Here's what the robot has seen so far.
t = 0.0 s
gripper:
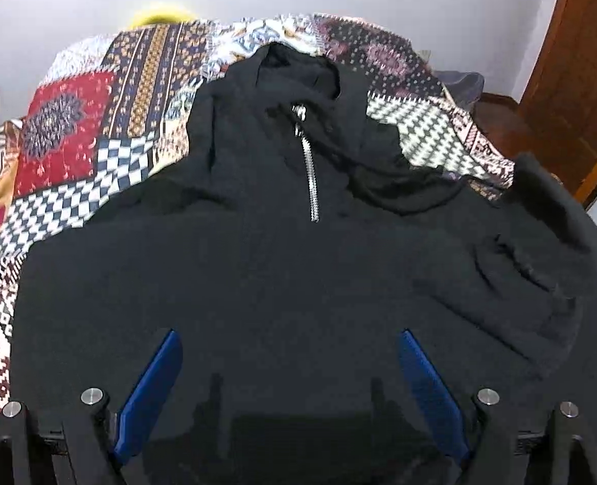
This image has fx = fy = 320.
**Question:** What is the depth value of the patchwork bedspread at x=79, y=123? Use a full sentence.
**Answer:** The patchwork bedspread at x=79, y=123 is at a depth of 33.0 cm.

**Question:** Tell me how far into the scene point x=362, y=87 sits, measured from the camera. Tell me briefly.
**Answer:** Looking through the camera, point x=362, y=87 is about 34.0 cm away.

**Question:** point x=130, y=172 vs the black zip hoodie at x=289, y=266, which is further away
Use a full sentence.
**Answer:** When point x=130, y=172 and the black zip hoodie at x=289, y=266 are compared by camera distance, the farther is point x=130, y=172.

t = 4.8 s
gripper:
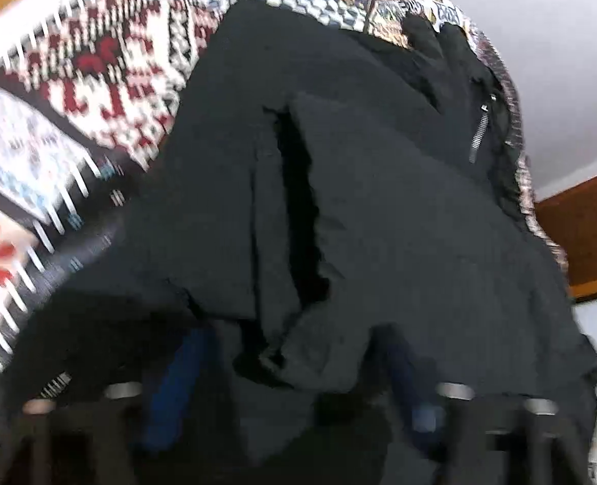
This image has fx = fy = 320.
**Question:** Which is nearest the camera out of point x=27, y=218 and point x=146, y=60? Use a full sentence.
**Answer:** The nearer to the camera, of point x=27, y=218 and point x=146, y=60, is point x=27, y=218.

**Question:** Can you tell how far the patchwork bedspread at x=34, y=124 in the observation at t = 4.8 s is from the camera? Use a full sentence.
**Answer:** The patchwork bedspread at x=34, y=124 in the observation at t = 4.8 s lies at roughly 9.7 cm from the camera.

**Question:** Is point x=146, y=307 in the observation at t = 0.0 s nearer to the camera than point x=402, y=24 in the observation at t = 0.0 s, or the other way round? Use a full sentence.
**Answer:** Depth-wise, of point x=402, y=24 in the observation at t = 0.0 s and point x=146, y=307 in the observation at t = 0.0 s, the nearer is point x=146, y=307 in the observation at t = 0.0 s.

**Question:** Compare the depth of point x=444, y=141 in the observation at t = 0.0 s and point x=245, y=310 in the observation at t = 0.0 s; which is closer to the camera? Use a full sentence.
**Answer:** Weighing point x=444, y=141 in the observation at t = 0.0 s against point x=245, y=310 in the observation at t = 0.0 s for camera distance, the nearer is point x=245, y=310 in the observation at t = 0.0 s.

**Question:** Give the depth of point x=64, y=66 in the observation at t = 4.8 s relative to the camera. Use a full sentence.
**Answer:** Along the camera's viewing axis, point x=64, y=66 in the observation at t = 4.8 s is 10.7 cm out.

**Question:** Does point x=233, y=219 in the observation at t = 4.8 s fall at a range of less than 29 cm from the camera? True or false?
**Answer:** True.

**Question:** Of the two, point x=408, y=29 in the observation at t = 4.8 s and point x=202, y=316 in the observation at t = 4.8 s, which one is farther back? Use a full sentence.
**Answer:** Between point x=202, y=316 in the observation at t = 4.8 s and point x=408, y=29 in the observation at t = 4.8 s, the one that lies farther from the camera is point x=408, y=29 in the observation at t = 4.8 s.

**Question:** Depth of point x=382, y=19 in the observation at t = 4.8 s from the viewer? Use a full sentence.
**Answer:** Point x=382, y=19 in the observation at t = 4.8 s appears at a camera distance of 32.4 cm.

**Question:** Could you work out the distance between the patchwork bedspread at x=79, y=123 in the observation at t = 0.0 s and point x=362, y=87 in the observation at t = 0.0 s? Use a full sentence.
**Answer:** The segment joining the patchwork bedspread at x=79, y=123 in the observation at t = 0.0 s and point x=362, y=87 in the observation at t = 0.0 s has a length of 37.4 cm.

